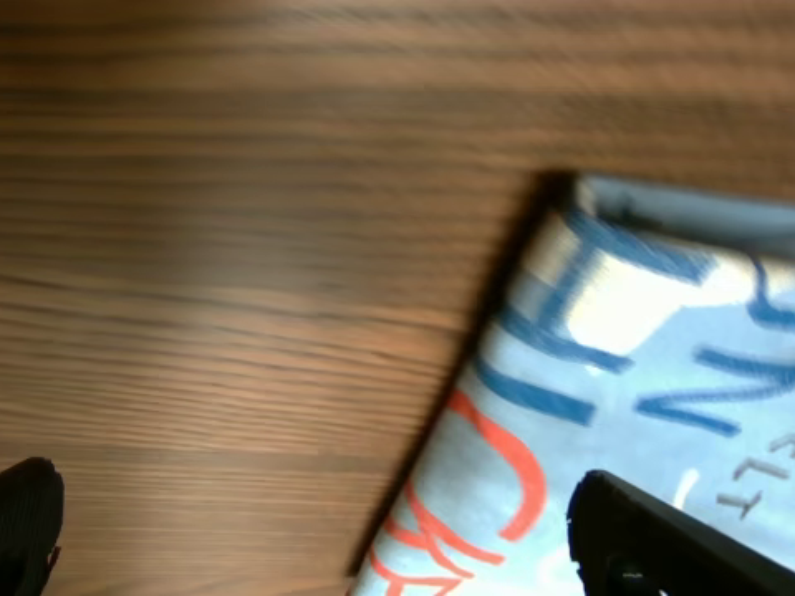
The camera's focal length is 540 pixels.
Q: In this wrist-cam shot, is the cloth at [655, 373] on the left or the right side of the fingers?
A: Horizontally, the cloth is offset from the gripper to the right.
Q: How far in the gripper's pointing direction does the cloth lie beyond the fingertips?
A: Measured along the approach axis, the fingertips are short of the cloth by 5.2 centimetres.
